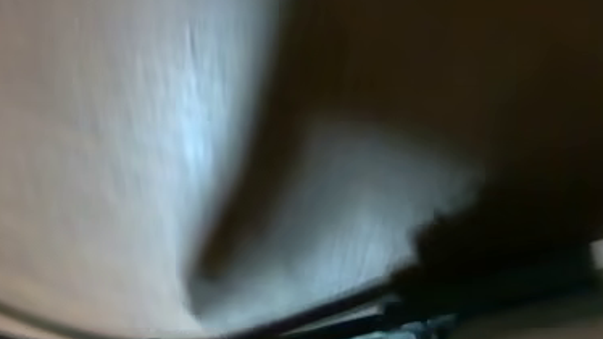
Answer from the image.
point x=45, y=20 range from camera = 76 mm.
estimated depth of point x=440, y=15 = 66 mm.
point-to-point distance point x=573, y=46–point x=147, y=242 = 73 mm.
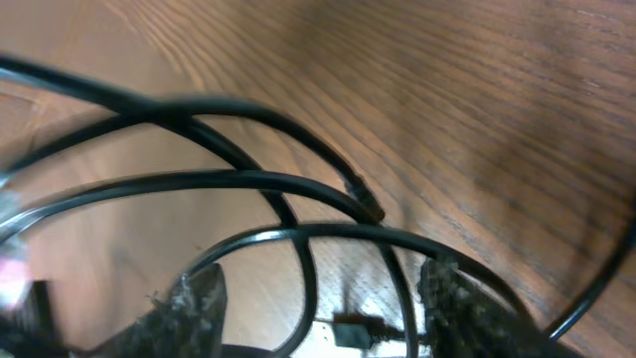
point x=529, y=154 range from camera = 148 mm.
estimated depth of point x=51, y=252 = 493 mm.
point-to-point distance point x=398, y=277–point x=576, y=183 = 90 mm.
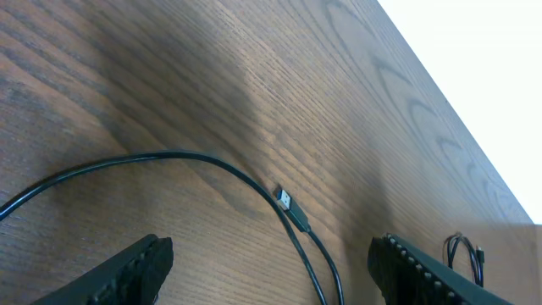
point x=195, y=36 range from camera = 199 mm.
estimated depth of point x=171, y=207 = 172 mm.
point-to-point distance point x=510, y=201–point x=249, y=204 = 812 mm.
